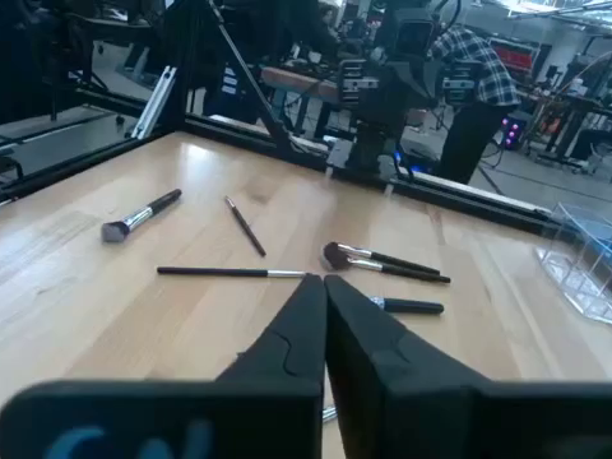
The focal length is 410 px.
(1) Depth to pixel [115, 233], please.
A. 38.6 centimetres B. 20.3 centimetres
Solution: A.
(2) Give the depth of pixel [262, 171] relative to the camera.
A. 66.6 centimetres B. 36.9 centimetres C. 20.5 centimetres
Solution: A.
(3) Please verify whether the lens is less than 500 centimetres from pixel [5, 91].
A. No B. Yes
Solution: B.
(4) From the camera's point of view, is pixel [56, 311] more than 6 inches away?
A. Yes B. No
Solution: A.
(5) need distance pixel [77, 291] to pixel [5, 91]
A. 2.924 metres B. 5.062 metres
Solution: A.
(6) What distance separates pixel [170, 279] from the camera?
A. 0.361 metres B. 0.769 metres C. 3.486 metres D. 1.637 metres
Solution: A.
